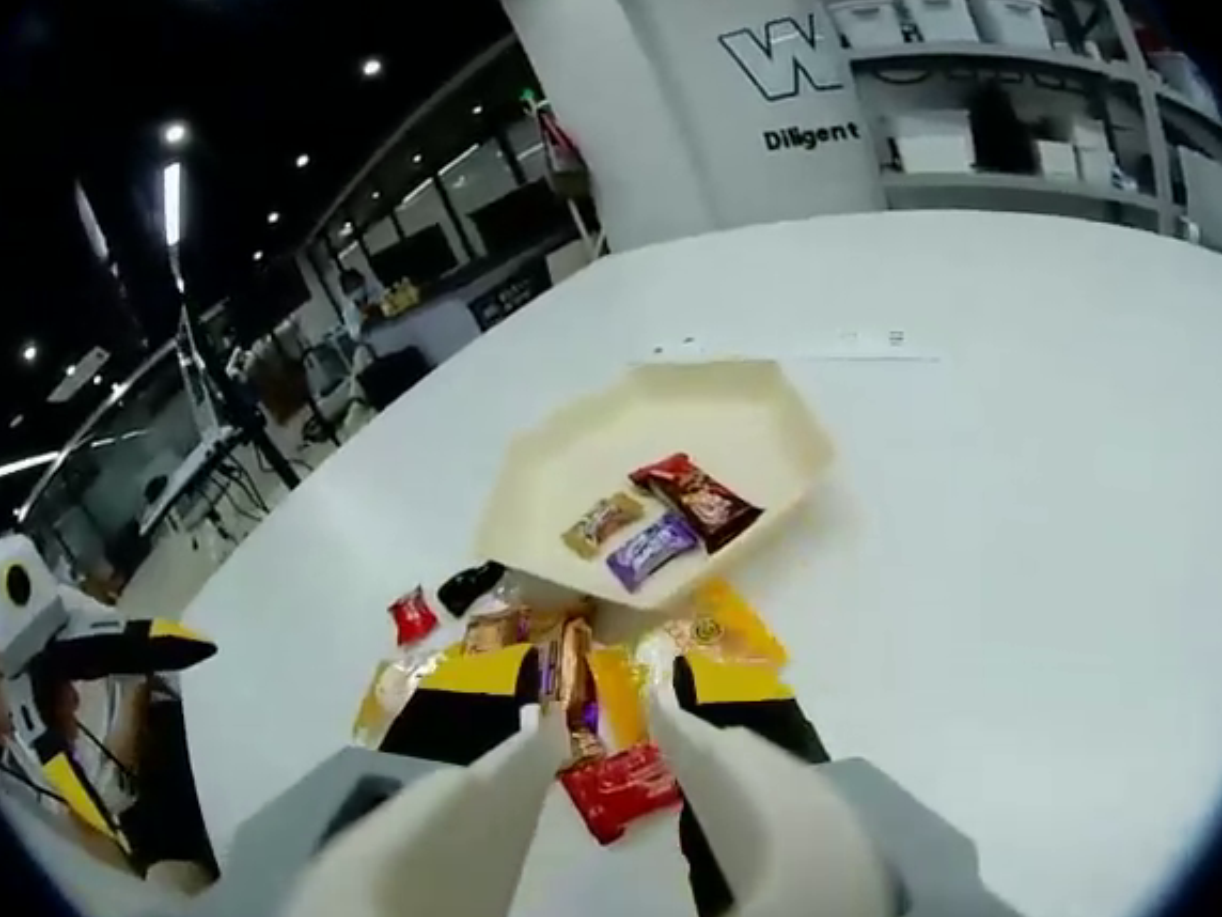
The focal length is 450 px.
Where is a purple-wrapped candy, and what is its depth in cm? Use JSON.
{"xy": [665, 539], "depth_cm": 22.0}
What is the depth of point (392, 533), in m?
0.357
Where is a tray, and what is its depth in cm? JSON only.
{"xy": [735, 415], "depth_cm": 29.6}
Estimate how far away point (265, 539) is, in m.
0.467
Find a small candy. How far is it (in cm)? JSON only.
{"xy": [618, 511], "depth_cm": 25.3}
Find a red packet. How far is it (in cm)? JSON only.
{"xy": [627, 785], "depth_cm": 12.6}
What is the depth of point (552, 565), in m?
0.250
